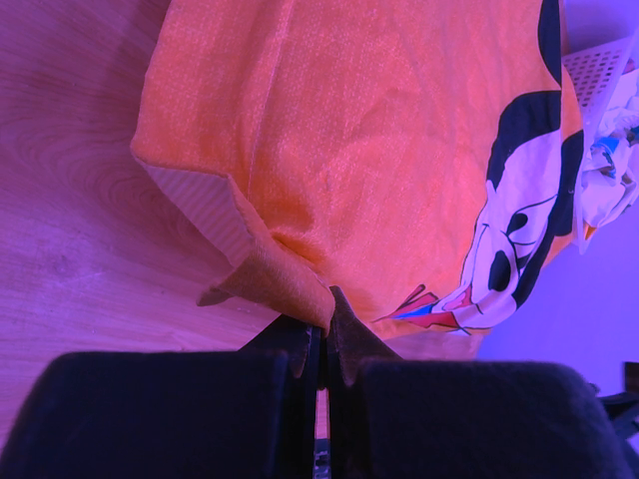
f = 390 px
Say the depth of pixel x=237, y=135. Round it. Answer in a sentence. Pixel x=237, y=135 sits about 17 centimetres away.
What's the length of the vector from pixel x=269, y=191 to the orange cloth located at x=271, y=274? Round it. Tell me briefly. Looks like 7 centimetres.
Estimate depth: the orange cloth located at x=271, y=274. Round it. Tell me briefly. About 10 centimetres from the camera.
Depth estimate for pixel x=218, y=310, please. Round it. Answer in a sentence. That's 28 centimetres.
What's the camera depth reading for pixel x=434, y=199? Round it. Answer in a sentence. That's 26 centimetres.
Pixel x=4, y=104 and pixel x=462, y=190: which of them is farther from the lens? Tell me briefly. pixel x=462, y=190
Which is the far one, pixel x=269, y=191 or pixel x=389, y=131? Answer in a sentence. My answer is pixel x=389, y=131.
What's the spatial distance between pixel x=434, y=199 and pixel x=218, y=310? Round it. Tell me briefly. ~17 centimetres
